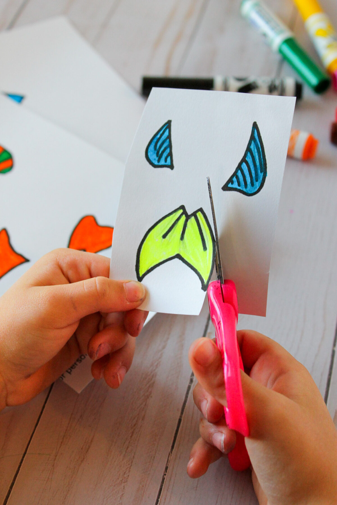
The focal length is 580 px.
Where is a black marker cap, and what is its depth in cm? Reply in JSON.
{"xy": [175, 83], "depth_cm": 41.5}
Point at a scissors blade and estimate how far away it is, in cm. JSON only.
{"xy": [217, 246], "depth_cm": 27.9}
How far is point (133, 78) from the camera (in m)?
0.45
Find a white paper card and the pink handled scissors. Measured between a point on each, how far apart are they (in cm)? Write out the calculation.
White paper card: pixel (181, 181), depth ≈ 29.6 cm
Pink handled scissors: pixel (229, 353), depth ≈ 24.0 cm
Gap across the image ≈ 8.1 cm
Depth gap = 29.6 - 24.0 = 5.6 cm
Distance = √(gap across the image² + depth gap²) = √(8.1² + 5.6²) = 9.8 cm
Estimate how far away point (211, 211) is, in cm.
29.1
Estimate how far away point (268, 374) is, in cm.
28.9
